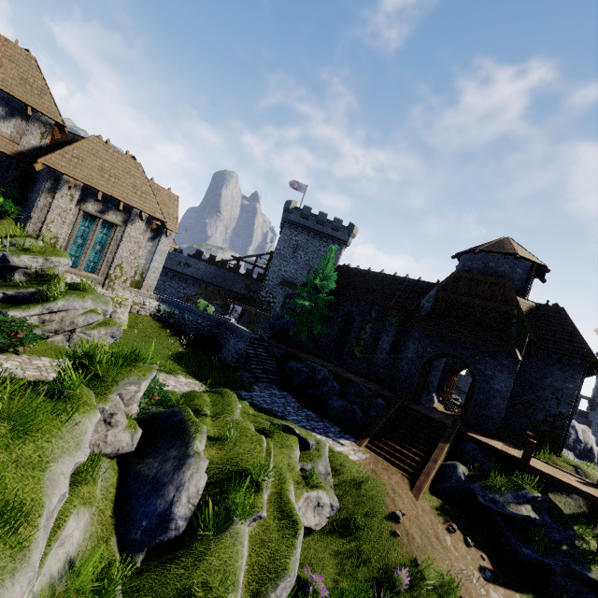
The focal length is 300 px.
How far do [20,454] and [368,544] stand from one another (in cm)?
997

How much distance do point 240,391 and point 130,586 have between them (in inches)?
417

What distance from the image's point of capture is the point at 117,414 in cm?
705

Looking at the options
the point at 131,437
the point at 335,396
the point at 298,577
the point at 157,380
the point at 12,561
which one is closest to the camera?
the point at 12,561

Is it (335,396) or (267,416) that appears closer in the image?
(267,416)

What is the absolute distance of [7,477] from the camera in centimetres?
360

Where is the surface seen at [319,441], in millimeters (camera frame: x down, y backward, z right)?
(5771, -12109, 814)

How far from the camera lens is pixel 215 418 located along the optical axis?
9992mm

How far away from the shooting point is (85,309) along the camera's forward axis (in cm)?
1293

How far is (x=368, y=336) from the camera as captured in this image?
998 inches

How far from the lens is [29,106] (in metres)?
16.8

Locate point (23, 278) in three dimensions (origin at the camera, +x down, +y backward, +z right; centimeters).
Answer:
(-83, -1230, -1132)

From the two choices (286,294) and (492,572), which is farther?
(286,294)

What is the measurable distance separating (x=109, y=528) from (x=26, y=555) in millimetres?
2939

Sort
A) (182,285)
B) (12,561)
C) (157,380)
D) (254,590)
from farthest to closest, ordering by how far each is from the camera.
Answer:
(182,285), (157,380), (254,590), (12,561)

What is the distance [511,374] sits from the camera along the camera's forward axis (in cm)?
1670

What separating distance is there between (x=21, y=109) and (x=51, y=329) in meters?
14.3

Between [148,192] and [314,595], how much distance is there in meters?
22.4

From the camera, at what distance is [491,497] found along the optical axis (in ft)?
39.5

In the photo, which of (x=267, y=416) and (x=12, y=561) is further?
(x=267, y=416)

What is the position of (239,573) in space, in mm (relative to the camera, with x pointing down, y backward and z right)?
(5560, -6062, -1203)

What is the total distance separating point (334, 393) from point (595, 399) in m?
46.9

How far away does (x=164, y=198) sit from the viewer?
81.2ft
